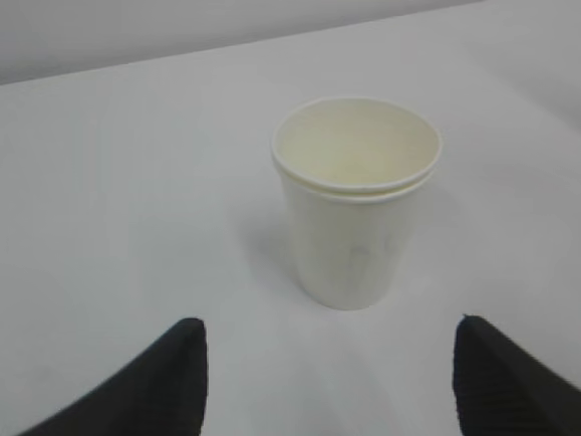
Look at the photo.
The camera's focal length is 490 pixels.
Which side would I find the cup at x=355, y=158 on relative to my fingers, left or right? In this image, the cup sits on the gripper's right.
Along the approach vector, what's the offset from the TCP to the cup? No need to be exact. The along-axis distance from the fingertips to the cup works out to 13cm.
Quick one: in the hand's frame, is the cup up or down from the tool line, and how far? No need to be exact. Measured in the wrist cam image, the cup's vertical distance from the end effector's aim line is 2cm up.
